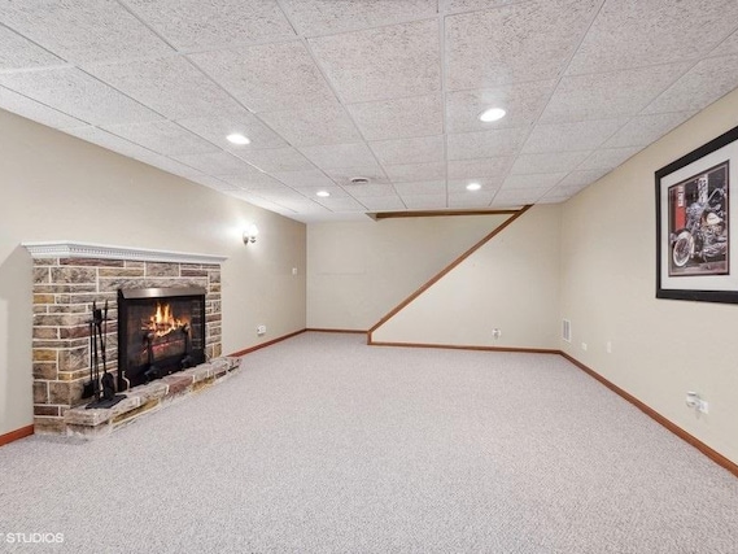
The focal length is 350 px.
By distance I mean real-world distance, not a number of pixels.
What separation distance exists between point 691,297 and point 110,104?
438 centimetres

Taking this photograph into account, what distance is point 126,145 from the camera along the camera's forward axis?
313 cm

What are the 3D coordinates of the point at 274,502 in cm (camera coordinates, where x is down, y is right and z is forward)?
(123, -52, 189)

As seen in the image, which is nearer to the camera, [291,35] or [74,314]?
[291,35]

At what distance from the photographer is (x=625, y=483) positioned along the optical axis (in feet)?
6.80

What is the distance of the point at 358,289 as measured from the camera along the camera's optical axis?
24.9 feet

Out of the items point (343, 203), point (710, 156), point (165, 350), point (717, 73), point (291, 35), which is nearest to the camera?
point (291, 35)

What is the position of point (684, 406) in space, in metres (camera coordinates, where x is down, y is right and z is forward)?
(0.99, 2.41, 2.67)

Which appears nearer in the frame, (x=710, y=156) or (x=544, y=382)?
(x=710, y=156)

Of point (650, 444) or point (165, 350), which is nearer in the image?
point (650, 444)

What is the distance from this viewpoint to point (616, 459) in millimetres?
2346

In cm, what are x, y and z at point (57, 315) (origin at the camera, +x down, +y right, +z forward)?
(30, -245, 271)

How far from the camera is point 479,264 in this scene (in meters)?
5.87

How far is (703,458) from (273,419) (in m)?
3.17

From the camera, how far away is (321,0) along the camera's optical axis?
4.77 ft

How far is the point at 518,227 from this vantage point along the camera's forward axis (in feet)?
18.7

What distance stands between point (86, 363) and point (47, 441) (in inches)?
23.1

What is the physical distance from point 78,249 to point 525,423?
12.9 feet

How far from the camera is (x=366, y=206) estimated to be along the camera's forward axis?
5722mm

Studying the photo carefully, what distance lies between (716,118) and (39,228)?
5.03 metres

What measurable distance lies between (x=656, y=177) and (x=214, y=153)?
396cm

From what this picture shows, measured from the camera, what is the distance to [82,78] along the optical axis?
2.04m

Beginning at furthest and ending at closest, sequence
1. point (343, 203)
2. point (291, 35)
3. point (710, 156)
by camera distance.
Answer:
point (343, 203), point (710, 156), point (291, 35)
